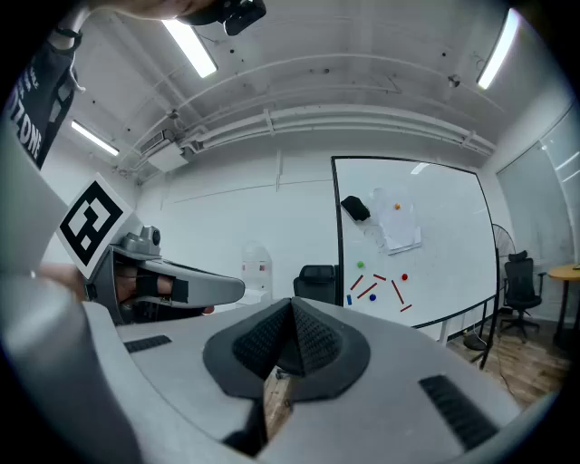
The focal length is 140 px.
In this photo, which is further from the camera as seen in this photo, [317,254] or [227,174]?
[227,174]

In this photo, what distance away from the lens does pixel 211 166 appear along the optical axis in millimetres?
2169

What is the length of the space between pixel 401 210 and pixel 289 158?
1.729 m

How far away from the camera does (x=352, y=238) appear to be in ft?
1.899

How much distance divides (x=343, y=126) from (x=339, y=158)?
3.941 ft

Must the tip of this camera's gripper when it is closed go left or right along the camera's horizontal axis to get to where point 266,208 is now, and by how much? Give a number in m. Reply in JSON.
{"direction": "left", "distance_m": 0.313}

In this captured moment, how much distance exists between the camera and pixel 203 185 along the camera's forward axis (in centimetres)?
210.4

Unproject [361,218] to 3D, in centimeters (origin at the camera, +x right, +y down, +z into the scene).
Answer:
(30.1, -5.4, 55.3)

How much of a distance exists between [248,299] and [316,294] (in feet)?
2.175

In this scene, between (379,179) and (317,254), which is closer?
(379,179)

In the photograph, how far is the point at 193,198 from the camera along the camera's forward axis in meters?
2.090

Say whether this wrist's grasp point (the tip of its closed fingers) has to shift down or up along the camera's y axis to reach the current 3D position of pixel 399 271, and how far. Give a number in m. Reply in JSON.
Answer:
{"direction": "down", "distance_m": 0.126}

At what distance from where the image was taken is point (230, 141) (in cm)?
175.5

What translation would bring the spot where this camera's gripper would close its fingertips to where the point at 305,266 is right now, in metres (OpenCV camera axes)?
(0.152, 0.308, 1.244)

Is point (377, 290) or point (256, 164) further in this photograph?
point (256, 164)

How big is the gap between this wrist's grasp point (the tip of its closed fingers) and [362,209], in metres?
0.565

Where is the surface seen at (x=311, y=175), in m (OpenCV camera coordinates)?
(0.263, -0.745, 1.731)

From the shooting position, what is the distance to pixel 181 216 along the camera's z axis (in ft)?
6.812

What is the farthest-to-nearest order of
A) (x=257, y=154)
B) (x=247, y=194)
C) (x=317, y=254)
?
(x=257, y=154)
(x=247, y=194)
(x=317, y=254)

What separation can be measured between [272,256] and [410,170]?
1481 mm

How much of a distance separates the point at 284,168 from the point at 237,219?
975 millimetres

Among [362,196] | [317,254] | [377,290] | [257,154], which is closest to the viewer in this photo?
[377,290]

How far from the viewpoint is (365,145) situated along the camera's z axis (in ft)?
5.537

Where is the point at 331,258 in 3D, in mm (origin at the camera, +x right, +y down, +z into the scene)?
(435, 302, 1447)

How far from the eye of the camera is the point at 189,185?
7.211 ft

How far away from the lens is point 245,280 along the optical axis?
1.338 m

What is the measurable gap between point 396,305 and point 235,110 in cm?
274.0
